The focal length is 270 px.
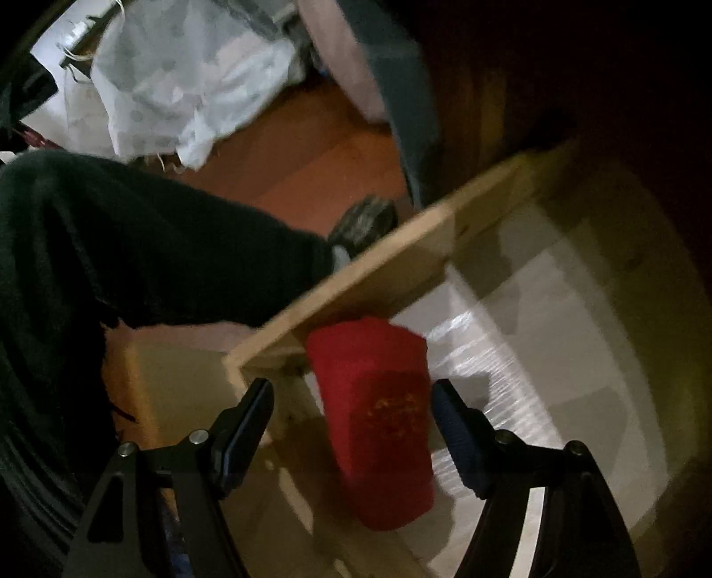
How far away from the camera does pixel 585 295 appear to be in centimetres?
13.1

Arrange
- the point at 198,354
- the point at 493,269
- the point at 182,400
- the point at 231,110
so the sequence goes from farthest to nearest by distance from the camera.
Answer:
1. the point at 231,110
2. the point at 493,269
3. the point at 198,354
4. the point at 182,400

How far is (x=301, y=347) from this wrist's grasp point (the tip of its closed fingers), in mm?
39

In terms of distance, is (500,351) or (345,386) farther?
(500,351)

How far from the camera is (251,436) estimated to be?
8.4 cm

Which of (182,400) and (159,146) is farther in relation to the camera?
(159,146)

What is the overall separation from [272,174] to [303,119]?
7.47 inches

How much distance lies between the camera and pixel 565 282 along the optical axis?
13.7cm

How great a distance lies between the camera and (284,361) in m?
0.158

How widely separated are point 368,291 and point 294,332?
0.042 m

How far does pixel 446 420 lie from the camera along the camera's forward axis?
9.3 centimetres

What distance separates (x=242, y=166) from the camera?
0.661 metres

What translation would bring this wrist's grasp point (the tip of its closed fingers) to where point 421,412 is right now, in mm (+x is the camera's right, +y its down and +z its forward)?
(33, 15, -7)

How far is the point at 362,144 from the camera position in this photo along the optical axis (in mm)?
542

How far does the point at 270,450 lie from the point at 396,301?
0.112 meters

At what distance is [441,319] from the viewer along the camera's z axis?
0.161m

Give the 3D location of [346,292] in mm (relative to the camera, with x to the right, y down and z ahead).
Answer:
(-2, -6, 126)

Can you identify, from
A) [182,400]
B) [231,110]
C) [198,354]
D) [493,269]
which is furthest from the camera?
[231,110]

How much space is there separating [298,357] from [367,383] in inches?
2.44

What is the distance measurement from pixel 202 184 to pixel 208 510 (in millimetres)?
921

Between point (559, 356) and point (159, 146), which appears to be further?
point (159, 146)

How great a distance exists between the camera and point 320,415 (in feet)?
0.579

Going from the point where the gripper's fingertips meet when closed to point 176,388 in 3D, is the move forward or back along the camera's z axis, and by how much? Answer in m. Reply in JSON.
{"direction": "back", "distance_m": 0.026}

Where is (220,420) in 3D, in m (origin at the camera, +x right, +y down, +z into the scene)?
(-0.045, 0.040, 0.080)

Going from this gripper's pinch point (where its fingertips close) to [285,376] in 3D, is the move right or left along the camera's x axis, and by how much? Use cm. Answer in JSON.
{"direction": "left", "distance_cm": 4.3}

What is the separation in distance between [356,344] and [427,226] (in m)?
0.063

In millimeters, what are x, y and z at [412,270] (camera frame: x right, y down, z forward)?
(32, -19, 143)
